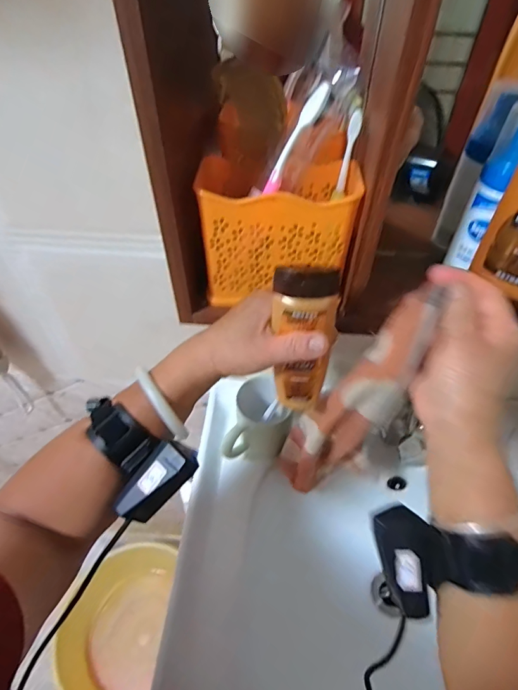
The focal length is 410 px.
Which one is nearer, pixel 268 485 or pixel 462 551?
pixel 462 551

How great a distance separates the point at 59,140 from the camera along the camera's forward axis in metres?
0.542

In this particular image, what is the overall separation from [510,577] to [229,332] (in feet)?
0.810

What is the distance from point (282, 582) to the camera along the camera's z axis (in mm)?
526

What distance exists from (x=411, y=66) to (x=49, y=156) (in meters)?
0.478

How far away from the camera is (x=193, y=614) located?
0.486 m

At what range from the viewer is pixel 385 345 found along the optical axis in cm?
29.9

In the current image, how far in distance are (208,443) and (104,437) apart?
297 millimetres

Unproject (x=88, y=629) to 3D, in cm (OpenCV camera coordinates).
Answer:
(-50.0, 83.6, 121.4)

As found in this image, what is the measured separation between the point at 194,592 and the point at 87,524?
0.798 feet

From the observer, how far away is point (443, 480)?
283mm

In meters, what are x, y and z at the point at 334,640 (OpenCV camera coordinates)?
(0.090, 0.351, 0.490)

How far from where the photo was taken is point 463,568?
26.2 cm

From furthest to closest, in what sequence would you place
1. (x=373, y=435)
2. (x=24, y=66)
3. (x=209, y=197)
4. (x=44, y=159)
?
1. (x=373, y=435)
2. (x=44, y=159)
3. (x=24, y=66)
4. (x=209, y=197)

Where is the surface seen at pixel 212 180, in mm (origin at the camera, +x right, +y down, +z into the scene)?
(-41, -143, 361)

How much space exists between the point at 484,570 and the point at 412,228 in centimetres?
37.9

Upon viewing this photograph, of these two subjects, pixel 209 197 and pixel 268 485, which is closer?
pixel 209 197

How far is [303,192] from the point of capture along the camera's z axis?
0.379m

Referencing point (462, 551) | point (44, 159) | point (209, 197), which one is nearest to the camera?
point (462, 551)

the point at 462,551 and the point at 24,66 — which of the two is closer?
the point at 462,551

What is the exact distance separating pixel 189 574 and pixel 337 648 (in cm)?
19.4

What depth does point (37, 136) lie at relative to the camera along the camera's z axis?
0.511m

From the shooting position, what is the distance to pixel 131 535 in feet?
4.236
